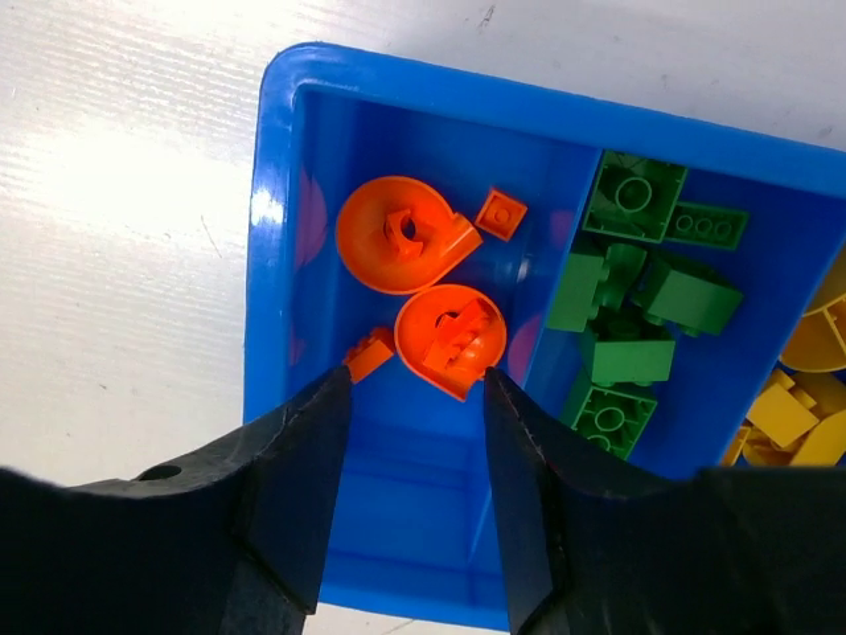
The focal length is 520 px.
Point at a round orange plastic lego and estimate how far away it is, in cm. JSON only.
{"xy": [451, 334], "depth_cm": 22.1}
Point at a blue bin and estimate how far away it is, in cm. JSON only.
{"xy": [348, 118], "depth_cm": 19.7}
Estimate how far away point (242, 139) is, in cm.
20.9
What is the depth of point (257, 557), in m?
0.08
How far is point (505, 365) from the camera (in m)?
0.22
